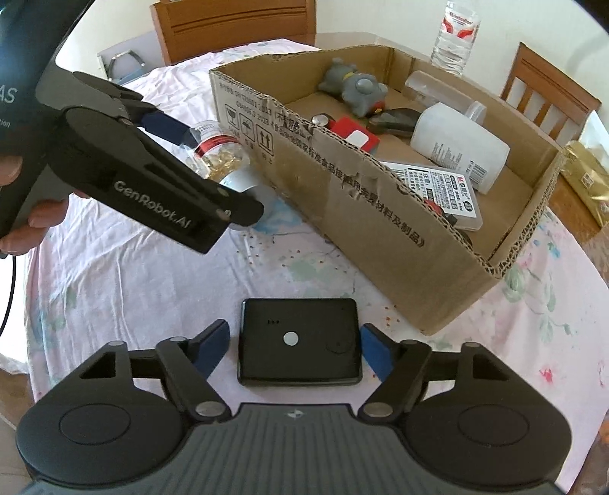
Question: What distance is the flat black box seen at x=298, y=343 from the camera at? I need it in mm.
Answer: About 134 mm.

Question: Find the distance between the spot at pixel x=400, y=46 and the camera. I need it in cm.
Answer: Its depth is about 51.0 cm.

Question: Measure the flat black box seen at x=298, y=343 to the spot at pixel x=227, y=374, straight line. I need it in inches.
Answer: That's roughly 1.8 in.

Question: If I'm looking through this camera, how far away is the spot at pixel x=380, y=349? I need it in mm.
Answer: The spot at pixel x=380, y=349 sits about 108 mm away.

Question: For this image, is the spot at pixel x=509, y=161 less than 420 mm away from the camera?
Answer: yes

